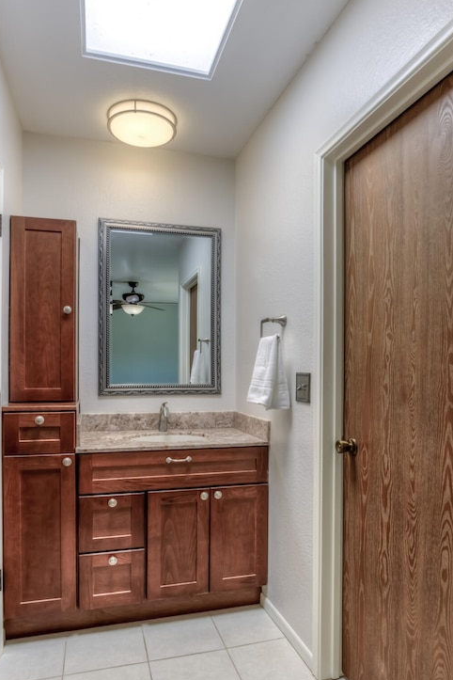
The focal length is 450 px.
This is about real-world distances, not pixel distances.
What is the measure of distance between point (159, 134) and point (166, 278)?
0.75 metres

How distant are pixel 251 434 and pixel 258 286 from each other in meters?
0.81

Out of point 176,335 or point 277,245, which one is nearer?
point 277,245

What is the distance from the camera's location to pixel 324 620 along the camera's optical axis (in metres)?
1.67

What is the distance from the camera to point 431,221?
4.40 ft

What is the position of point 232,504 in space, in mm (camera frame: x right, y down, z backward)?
(30, 825, -2171)

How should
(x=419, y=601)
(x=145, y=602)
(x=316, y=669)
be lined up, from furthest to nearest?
1. (x=145, y=602)
2. (x=316, y=669)
3. (x=419, y=601)

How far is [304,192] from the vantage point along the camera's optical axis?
1947mm

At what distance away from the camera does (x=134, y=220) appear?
104 inches

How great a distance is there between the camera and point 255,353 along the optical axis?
7.99ft

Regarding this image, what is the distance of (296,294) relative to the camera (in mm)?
1967

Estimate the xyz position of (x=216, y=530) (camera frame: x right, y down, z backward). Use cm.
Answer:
(-5, 95, -214)

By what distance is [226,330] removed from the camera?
9.10ft

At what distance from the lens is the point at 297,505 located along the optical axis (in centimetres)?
190

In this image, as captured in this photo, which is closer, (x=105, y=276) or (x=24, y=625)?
(x=24, y=625)

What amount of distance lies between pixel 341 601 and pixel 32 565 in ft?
4.39

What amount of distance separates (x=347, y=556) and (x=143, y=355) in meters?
1.52

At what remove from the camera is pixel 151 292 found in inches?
103

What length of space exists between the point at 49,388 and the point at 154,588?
1.06 meters

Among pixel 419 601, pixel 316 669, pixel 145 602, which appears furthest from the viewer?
pixel 145 602

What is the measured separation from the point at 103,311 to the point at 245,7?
1537 mm

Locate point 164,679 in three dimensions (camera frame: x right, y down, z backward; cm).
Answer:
(-24, 132, -164)

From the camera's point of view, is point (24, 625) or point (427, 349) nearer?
point (427, 349)
